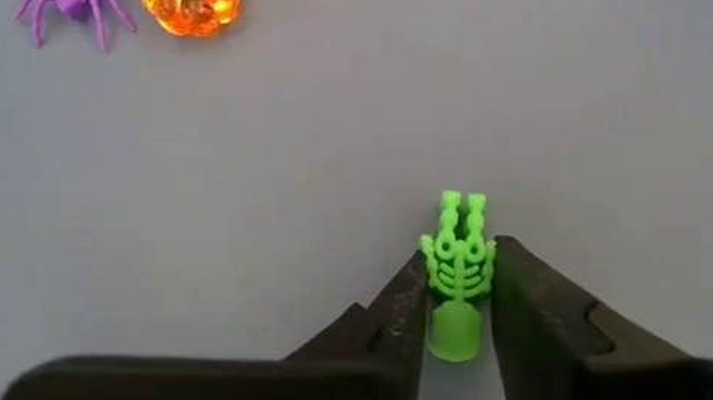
Question: I want to know how far the spot at (652, 18) is from the spot at (97, 167).
A) 32.5 centimetres
B) 15.0 centimetres
Answer: B

Question: What's the length of the vector from the spot at (218, 117) to the spot at (120, 155)?
A) 3.7 centimetres
B) 5.7 centimetres
C) 2.4 centimetres
Answer: C

Question: dist the spot at (420, 51) to the spot at (75, 139)?
A) 4.8 centimetres
B) 28.2 centimetres
C) 8.7 centimetres
D) 15.6 centimetres
Answer: C

Question: How far off is the spot at (420, 51) from whoever took this picture?
A) 6.9 centimetres
B) 12.4 centimetres
C) 3.9 centimetres
D) 22.3 centimetres
Answer: B

Question: What distance is the spot at (652, 18) from the camera at?
A) 27.2 centimetres
B) 12.7 centimetres
Answer: B

Question: distance from camera to the spot at (75, 139)?
A) 17.5 centimetres
B) 11.9 centimetres
C) 25.9 centimetres
Answer: B

Question: Distance of the spot at (218, 117) from the lens?
A) 12.0 centimetres
B) 22.4 centimetres
C) 41.8 centimetres
D) 6.4 centimetres
Answer: A

